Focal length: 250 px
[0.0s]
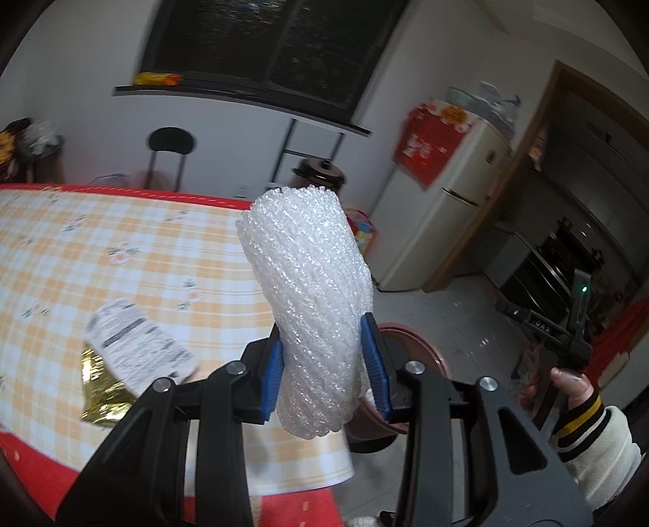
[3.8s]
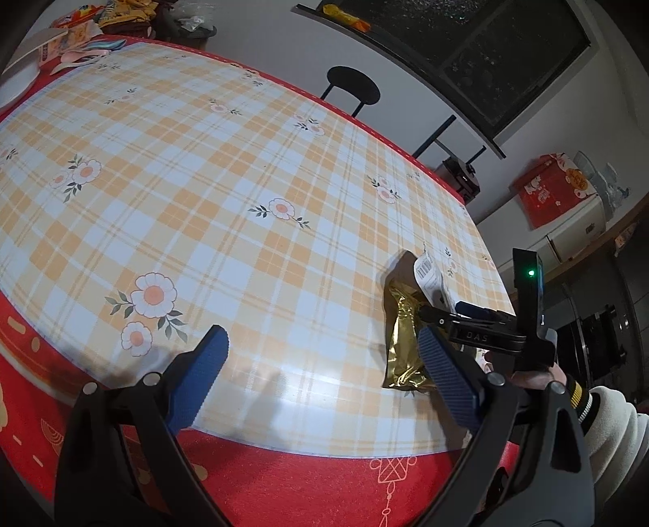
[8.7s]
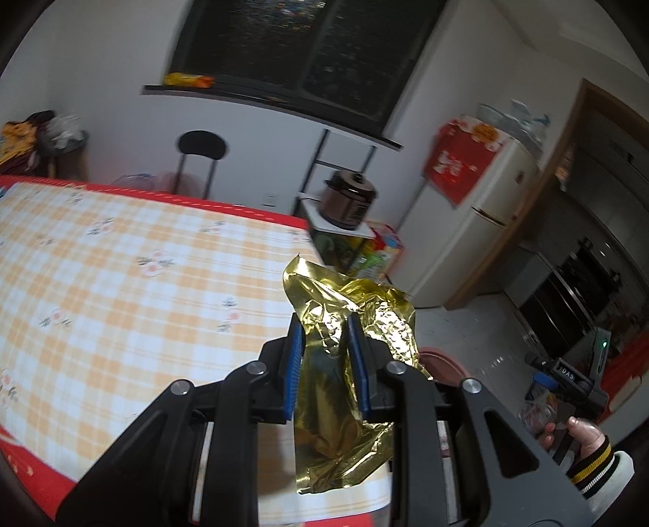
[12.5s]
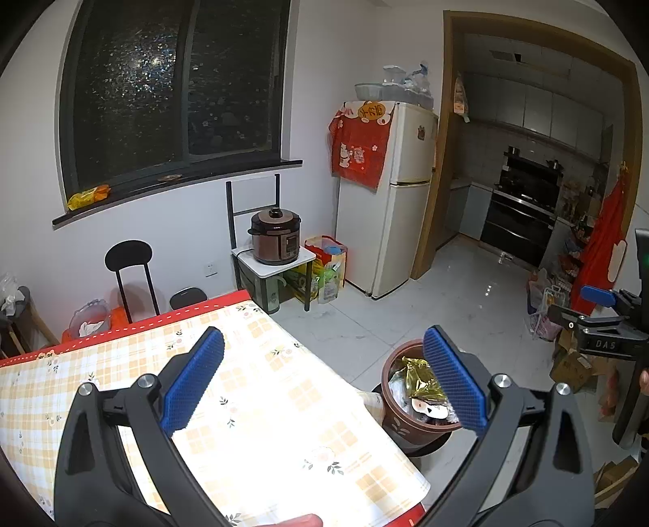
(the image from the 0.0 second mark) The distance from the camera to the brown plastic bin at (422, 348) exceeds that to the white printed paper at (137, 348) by 29.9 centimeters.
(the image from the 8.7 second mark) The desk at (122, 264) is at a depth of 33.8 centimeters.
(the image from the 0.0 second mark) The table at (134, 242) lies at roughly 39.1 centimeters from the camera.
